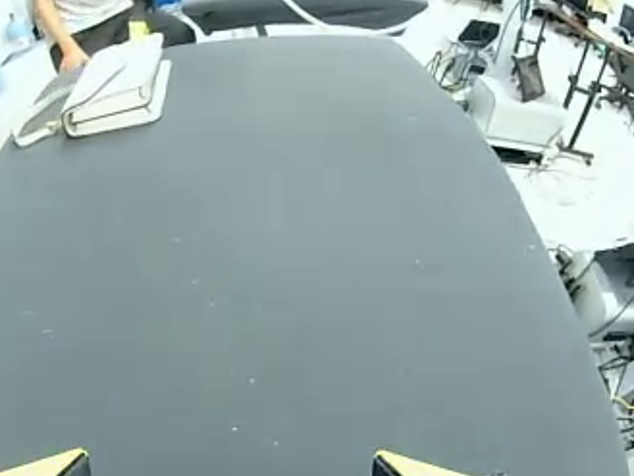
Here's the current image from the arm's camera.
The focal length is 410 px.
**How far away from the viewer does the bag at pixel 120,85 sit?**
49.9 centimetres

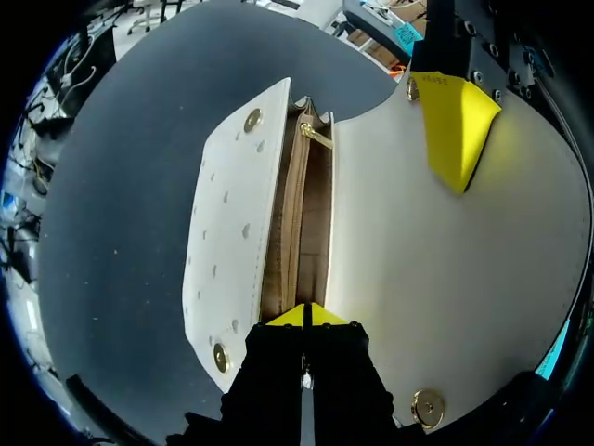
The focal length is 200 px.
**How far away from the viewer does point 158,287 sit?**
15.1 centimetres

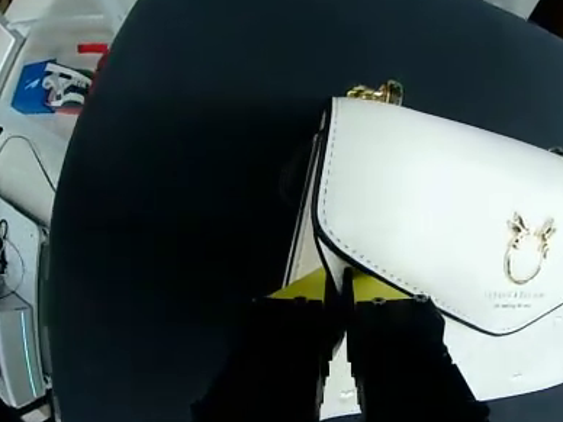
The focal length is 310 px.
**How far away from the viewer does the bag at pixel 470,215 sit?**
10.2 centimetres

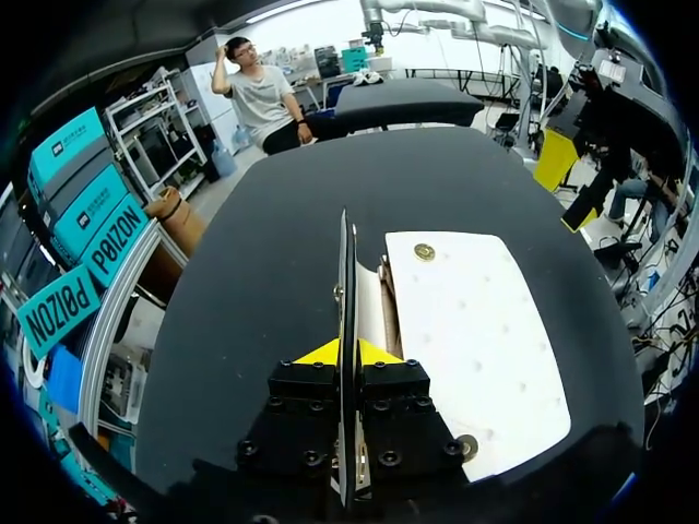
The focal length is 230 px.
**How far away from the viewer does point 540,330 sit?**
12.1 centimetres

